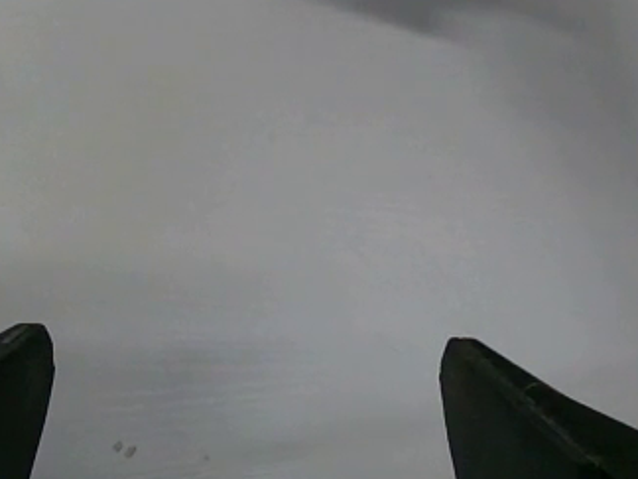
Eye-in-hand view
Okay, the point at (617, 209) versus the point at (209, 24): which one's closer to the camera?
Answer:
the point at (209, 24)
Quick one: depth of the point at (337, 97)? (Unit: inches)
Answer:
roughly 12.5 inches
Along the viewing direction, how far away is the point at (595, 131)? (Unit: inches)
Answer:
roughly 16.0 inches
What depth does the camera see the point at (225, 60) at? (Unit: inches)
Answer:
roughly 11.4 inches
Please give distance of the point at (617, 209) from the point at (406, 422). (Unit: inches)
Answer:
roughly 6.7 inches
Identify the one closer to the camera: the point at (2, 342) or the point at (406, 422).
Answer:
the point at (2, 342)
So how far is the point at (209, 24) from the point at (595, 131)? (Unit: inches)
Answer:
roughly 8.6 inches
